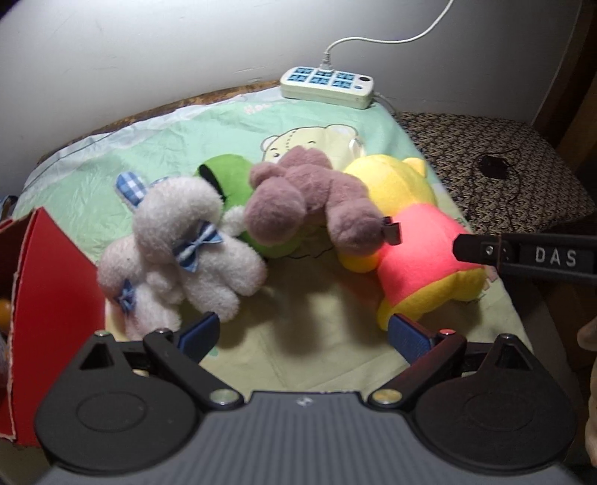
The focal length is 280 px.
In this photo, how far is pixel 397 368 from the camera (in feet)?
0.754

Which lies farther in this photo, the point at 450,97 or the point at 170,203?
the point at 450,97

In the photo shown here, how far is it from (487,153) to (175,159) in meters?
0.764

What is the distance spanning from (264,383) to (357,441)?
0.198 m

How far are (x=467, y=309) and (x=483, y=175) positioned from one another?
1.574ft

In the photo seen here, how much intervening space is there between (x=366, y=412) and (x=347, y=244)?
137 mm

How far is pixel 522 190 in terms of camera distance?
566mm

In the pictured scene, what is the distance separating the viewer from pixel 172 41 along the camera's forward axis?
1.240 ft

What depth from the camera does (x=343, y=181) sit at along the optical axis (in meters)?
0.222

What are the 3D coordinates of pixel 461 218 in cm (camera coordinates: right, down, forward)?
(20.3, -4.0, 32.7)

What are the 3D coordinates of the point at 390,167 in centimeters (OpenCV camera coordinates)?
(8.0, -7.8, 25.2)

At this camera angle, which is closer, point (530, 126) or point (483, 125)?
point (483, 125)

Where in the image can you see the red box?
[56, 298]

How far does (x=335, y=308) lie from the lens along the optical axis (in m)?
0.261

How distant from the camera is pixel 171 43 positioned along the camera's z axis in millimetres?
380

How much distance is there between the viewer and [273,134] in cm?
40.2

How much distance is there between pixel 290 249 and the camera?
9.59 inches

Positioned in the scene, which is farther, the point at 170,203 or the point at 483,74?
the point at 483,74
